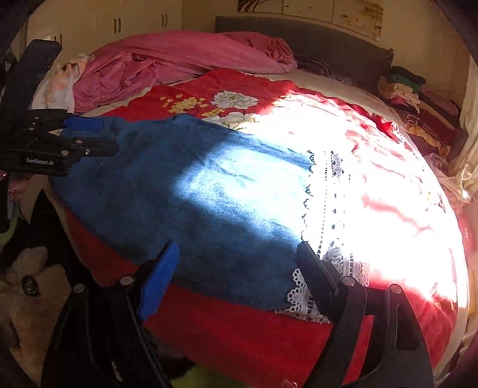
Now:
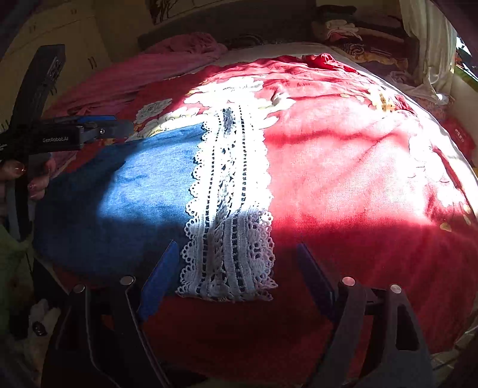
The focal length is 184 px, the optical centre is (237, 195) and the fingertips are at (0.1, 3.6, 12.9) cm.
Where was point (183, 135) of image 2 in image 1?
[290, 154]
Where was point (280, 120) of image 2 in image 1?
[365, 182]
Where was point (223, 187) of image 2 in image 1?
[336, 231]
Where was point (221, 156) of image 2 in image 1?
[332, 199]
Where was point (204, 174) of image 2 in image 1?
[315, 208]
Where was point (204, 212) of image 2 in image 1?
[317, 245]
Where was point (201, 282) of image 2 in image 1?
[309, 305]
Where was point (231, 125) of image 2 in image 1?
[341, 172]
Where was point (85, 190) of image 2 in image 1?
[152, 152]
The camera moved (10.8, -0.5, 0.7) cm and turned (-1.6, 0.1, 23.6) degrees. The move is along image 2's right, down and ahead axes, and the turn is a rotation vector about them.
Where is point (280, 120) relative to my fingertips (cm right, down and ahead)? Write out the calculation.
In image 1: (365, 182)
Lens distortion: too large to triangulate
Estimated depth ≈ 20.8 cm
Right of the camera ≈ 5.3 cm
Down from the camera ≈ -9.3 cm
Offset = (right, down, depth) - fingertips = (5.3, -9.3, 20.8) - (0.1, 3.6, 12.9) = (5.2, -12.9, 7.9) cm
Between the fingers? no
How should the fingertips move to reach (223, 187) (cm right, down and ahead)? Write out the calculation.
In image 1: (336, 231)
Lens distortion: too large to triangulate
Estimated depth ≈ 14.7 cm
Right of the camera = (x - centre x) × depth / focal length = (223 - 237) × 14.7 / 184 = -1.1 cm
Down from the camera = (y - centre y) × depth / focal length = (187 - 195) × 14.7 / 184 = -0.6 cm
Offset = (right, down, depth) - fingertips = (-1.1, -0.6, 14.7) - (0.1, 3.6, 12.9) = (-1.2, -4.2, 1.8) cm
Between the fingers? no
